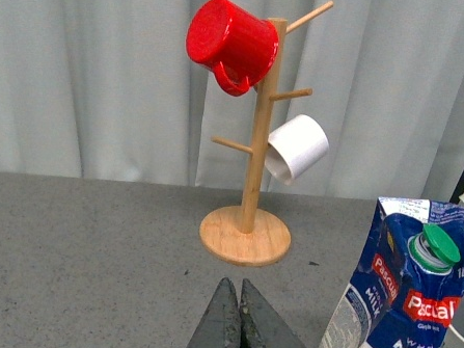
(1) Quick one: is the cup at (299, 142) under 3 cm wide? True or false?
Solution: False.
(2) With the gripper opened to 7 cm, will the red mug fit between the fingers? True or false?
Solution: False.
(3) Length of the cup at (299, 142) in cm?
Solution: Approximately 9.0 cm.
